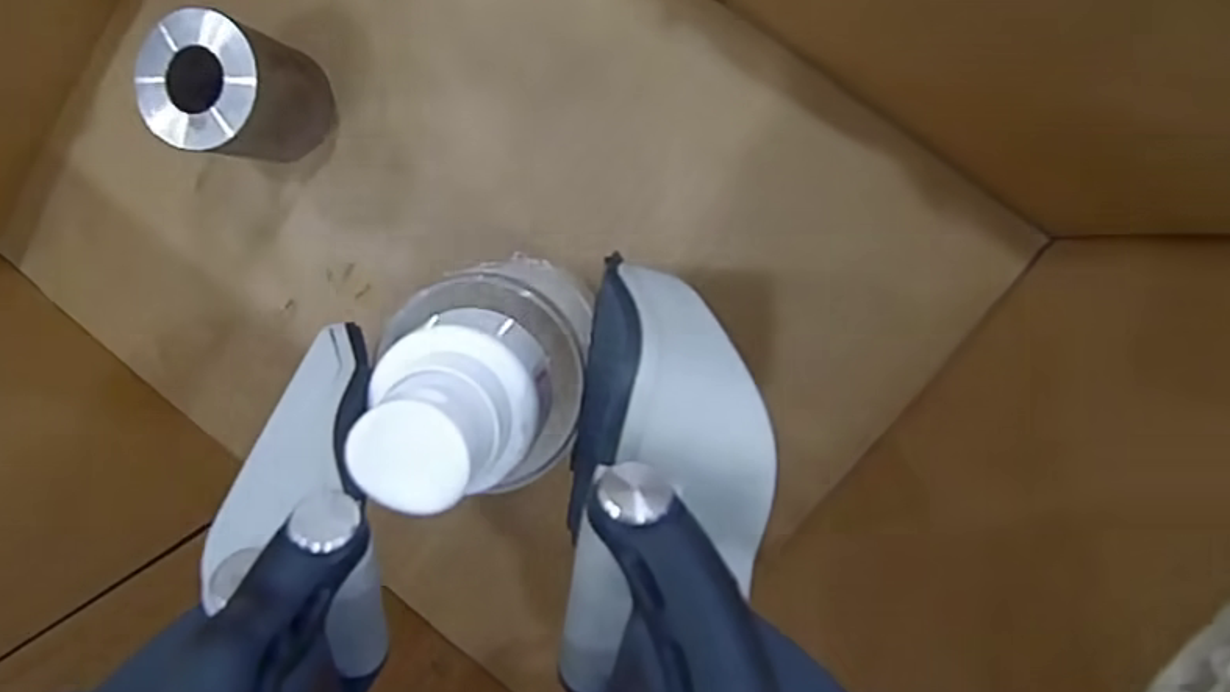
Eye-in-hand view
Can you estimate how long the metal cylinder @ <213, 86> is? Somewhere around 0.057 m.
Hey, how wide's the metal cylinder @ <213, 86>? That'd be about 0.033 m.
